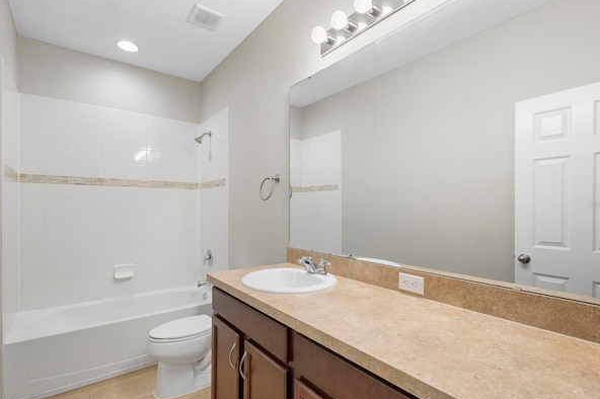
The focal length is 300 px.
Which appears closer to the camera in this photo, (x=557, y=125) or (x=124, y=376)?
(x=557, y=125)

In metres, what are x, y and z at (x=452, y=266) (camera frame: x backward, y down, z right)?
(-1.22, 0.27, 0.61)

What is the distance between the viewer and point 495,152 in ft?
3.64

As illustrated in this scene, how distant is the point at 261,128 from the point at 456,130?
4.82ft

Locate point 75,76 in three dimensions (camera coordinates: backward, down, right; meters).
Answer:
(-2.74, -1.10, -2.01)

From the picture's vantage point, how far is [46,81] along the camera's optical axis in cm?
261

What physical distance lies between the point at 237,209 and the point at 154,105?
1519 mm

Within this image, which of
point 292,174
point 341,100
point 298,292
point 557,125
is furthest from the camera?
point 292,174

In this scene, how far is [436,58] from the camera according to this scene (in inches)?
51.1

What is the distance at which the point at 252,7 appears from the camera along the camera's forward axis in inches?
85.3

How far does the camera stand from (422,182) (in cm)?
134

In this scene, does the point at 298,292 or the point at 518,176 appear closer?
the point at 518,176

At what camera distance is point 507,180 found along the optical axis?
108 cm

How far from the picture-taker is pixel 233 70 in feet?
8.97

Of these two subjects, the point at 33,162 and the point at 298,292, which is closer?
the point at 298,292

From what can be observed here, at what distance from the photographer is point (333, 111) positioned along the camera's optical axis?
5.80 feet

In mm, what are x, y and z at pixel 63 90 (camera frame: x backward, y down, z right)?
(-2693, -958, -2085)

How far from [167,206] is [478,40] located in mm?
2998

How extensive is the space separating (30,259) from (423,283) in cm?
301

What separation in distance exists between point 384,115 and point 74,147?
274 centimetres

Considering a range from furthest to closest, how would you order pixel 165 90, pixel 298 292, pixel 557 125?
pixel 165 90 > pixel 298 292 > pixel 557 125

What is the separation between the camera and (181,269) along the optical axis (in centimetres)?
326

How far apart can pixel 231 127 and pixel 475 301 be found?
2.32 m
